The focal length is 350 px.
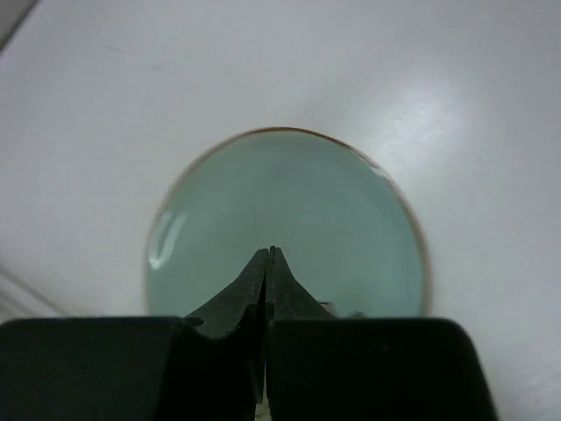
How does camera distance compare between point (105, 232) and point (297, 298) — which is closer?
point (297, 298)

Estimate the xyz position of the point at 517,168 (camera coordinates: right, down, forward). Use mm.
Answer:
(133, -25, 194)

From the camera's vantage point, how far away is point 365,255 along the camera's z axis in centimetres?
20.2

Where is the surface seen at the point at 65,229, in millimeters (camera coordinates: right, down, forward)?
(-209, 16, 331)

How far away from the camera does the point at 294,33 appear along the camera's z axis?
0.859 feet

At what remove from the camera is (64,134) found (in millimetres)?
351

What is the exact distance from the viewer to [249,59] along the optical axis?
0.275 m

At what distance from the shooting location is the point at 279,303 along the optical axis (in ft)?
0.287

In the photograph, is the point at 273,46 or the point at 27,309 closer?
the point at 273,46

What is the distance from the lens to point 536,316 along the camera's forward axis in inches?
7.14

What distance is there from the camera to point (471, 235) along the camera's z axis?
0.651 ft

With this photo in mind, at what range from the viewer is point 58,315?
319 millimetres

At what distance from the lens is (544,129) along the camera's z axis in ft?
0.630

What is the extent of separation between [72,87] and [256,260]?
0.343m

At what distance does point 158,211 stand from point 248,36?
0.161 meters

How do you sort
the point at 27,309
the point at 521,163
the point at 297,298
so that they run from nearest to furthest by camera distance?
1. the point at 297,298
2. the point at 521,163
3. the point at 27,309

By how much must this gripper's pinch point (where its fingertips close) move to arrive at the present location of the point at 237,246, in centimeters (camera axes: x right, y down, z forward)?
(-2.7, 0.4, 9.7)

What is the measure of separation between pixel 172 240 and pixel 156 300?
0.046 meters

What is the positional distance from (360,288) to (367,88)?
13.3 cm

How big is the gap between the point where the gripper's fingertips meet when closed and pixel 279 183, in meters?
0.092

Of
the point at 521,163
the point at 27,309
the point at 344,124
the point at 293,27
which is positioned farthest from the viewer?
the point at 27,309

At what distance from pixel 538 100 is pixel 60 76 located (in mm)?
427

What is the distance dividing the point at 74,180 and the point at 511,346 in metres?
0.375

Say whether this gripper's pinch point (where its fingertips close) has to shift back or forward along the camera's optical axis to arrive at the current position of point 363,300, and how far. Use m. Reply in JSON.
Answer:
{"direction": "forward", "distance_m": 0.052}

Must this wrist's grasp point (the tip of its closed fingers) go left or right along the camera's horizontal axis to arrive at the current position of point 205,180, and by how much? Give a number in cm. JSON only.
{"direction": "left", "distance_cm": 5.1}

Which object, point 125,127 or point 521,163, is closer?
point 521,163

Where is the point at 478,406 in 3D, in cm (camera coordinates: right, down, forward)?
(1.7, 1.6, 2.9)
